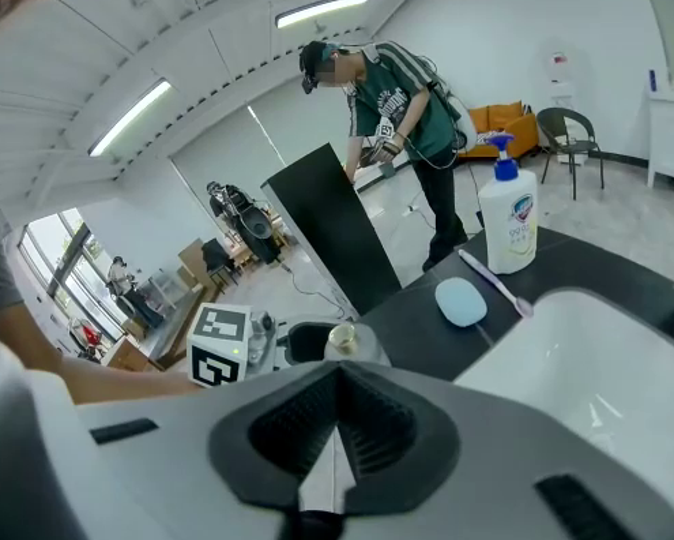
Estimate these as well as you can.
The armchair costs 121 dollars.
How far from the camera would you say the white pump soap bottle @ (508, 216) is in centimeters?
20.6 cm
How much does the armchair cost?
The armchair costs 121 dollars.
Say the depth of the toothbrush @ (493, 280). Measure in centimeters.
25.7 cm
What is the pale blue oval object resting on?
The black countertop.
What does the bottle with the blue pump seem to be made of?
It seems to be made of plastic.
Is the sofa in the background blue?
No, it's orange.
